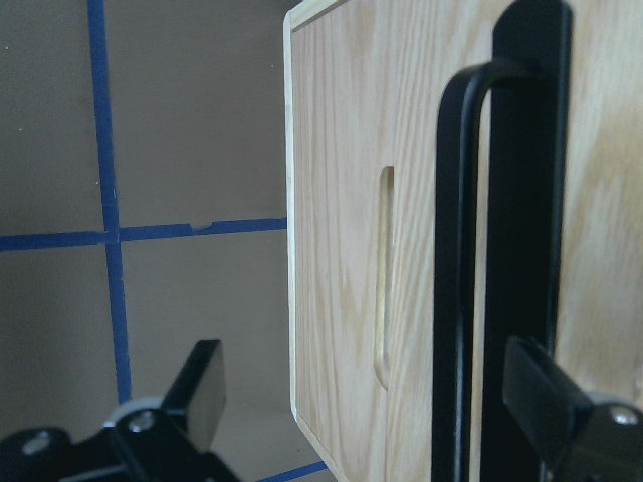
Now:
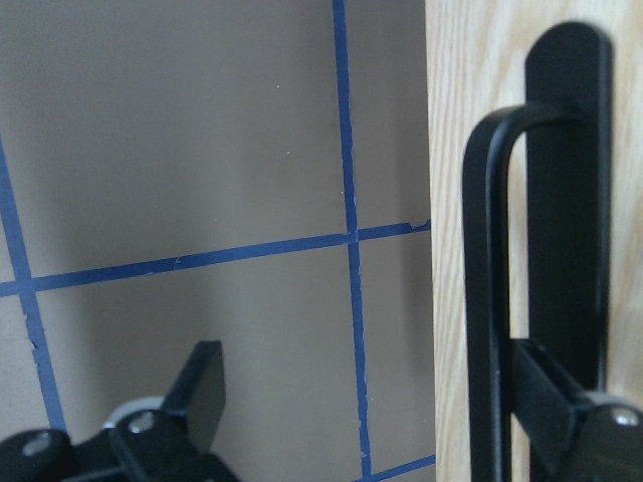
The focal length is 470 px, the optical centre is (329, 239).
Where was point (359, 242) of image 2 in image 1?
[120, 243]
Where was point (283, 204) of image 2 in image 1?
[14, 190]
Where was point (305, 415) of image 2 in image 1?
hidden
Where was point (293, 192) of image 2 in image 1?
[28, 176]
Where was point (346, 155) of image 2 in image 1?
[102, 138]
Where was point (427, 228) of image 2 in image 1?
[212, 231]
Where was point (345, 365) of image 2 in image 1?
[102, 387]
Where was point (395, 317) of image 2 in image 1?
[171, 333]
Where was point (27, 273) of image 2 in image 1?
out of view
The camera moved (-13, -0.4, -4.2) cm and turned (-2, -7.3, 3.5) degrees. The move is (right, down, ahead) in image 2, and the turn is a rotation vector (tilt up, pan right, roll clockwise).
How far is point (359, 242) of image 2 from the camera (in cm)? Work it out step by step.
Match in image 1: (120, 243)
Lens distortion: small
Without the rotation = (120, 243) rotated by (2, 7.3, -3.5) degrees = (188, 237)
Disparity in x = 188 − 359 = -171 px
Pixels from centre = 188 − 329 = -141 px
Depth = (focal length × move right − pixels from centre × move ahead) / disparity = (470 × (-13) − (-141) × (-4.2)) / (-171) = (-6110 − 592.2) / (-171) = -6702.2 / (-171) = 39.2 cm
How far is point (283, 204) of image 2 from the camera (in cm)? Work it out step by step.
Match in image 1: (14, 190)
Lens distortion: small
Without the rotation = (14, 190) rotated by (2, 7.3, -3.5) degrees = (91, 194)
Disparity in x = 91 − 283 = -192 px
Pixels from centre = 91 − 329 = -238 px
Depth = (focal length × move right − pixels from centre × move ahead) / disparity = (470 × (-13) − (-238) × (-4.2)) / (-192) = (-6110 − 999.6) / (-192) = -7109.6 / (-192) = 37.0 cm
